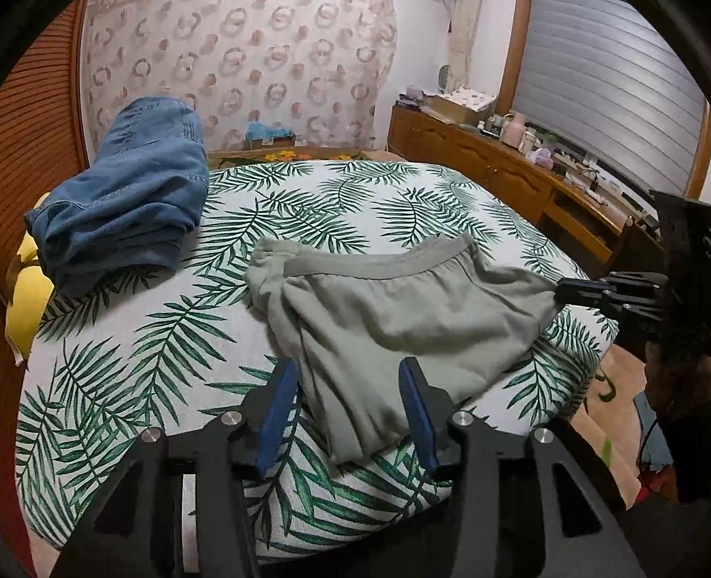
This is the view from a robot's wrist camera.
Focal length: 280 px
Query: the spot at pixel 425,490 vs the spot at pixel 214,368, which is further away
Result: The spot at pixel 214,368
Query: Along the optical axis, what's the offset from the spot at pixel 445,394 to the spot at pixel 324,259, in metres?
Result: 0.117 m
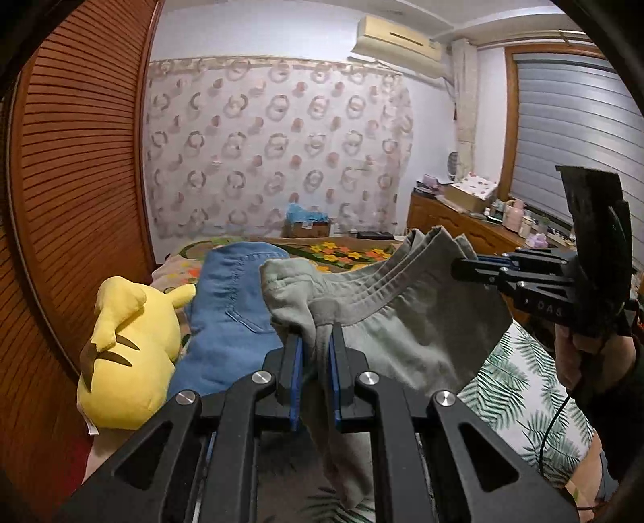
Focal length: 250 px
Query: the spot at pixel 481,198 vs the spot at pixel 456,159, which is further away
Result: The spot at pixel 456,159
Query: Along the optical axis, what's the offset from the spot at pixel 376,60 to the spot at pixel 443,99, in metres?
Result: 0.264 m
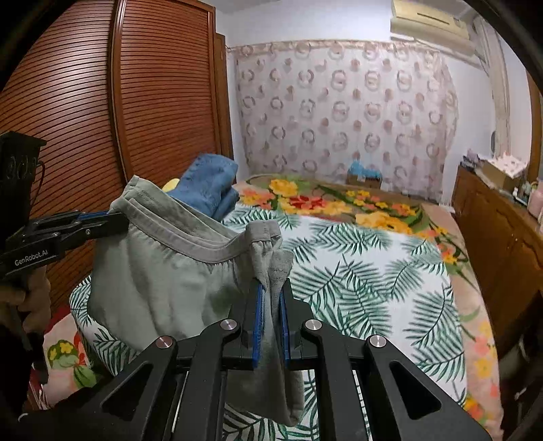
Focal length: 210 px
Query: the spot at pixel 435,177 vs the spot at pixel 118,117, which is further away
Result: The spot at pixel 435,177
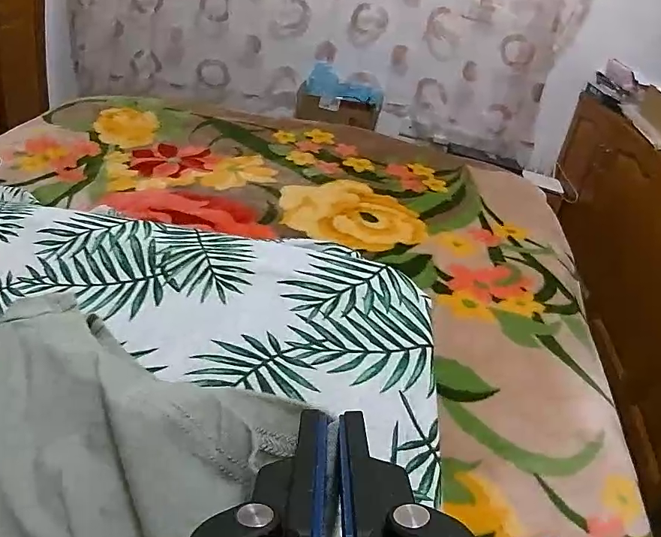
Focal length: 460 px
Query: the spot at pixel 545,343 vs the spot at pixel 55,493, which is further away
Result: The spot at pixel 545,343
